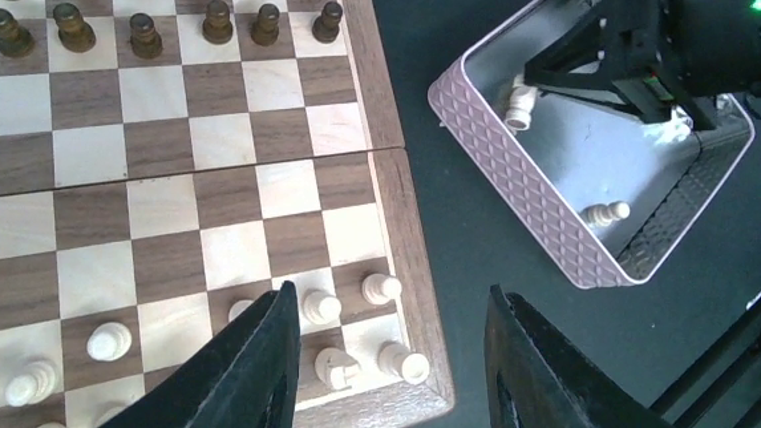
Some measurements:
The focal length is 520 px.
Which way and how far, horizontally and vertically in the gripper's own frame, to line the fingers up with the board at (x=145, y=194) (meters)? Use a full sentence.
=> In the end effector's frame, pointing the fingers straight at the board at (x=145, y=194) calls for a shift of 0.12 metres left and 0.06 metres down.
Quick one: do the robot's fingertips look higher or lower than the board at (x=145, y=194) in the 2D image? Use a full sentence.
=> In the 2D image, the robot's fingertips appear lower than the board at (x=145, y=194).
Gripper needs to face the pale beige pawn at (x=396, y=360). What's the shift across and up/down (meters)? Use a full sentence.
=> For the TCP to aim directly at the pale beige pawn at (x=396, y=360), the required in-plane correction is 0.00 metres right and 0.13 metres down.
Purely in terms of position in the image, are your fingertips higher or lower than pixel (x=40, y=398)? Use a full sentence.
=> The fingertips are higher in the image.
